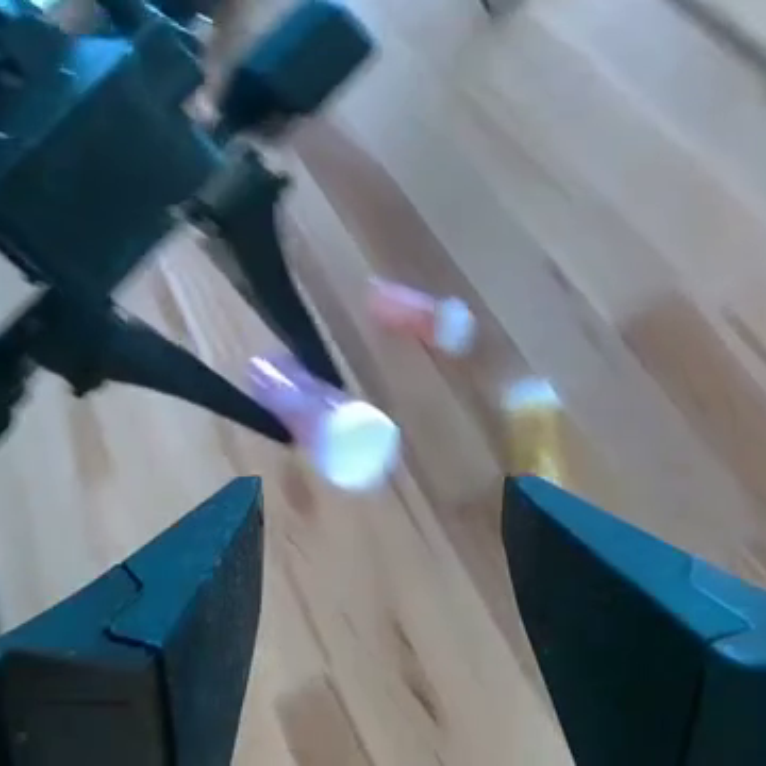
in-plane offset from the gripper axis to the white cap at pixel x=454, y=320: right: 62 mm; down: 52 mm
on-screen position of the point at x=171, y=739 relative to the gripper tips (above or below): below
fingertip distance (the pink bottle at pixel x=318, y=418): 135 mm
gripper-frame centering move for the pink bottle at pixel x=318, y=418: left: 15 mm; down: 42 mm
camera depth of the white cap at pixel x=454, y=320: 402 mm
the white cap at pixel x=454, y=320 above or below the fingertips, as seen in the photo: above
